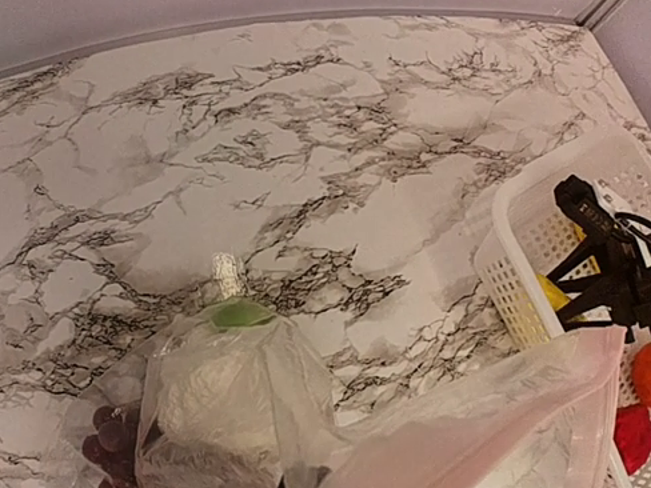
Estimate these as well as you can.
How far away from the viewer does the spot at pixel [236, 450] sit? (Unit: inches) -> 9.8 inches
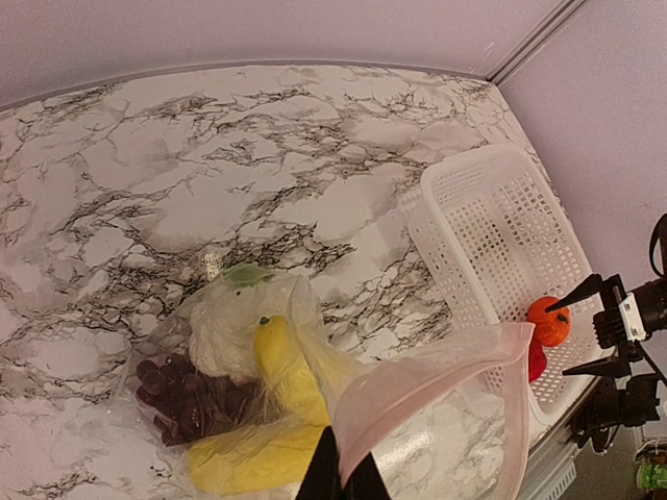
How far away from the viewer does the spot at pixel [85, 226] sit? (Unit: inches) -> 12.5 inches
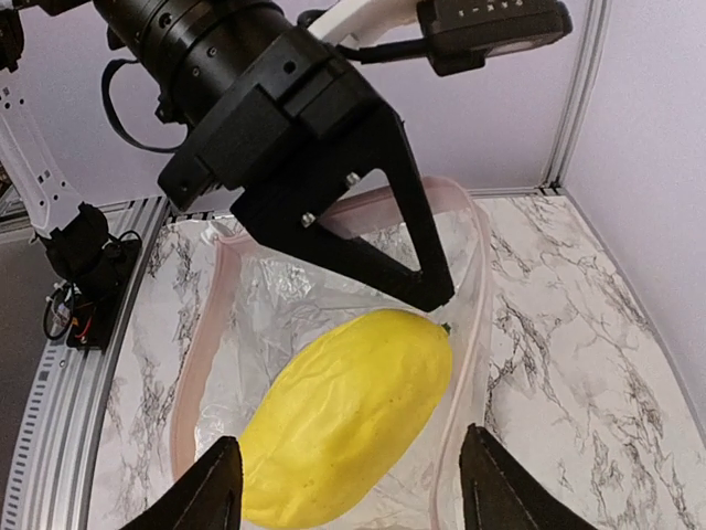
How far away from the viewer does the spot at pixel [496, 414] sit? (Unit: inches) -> 13.8 inches
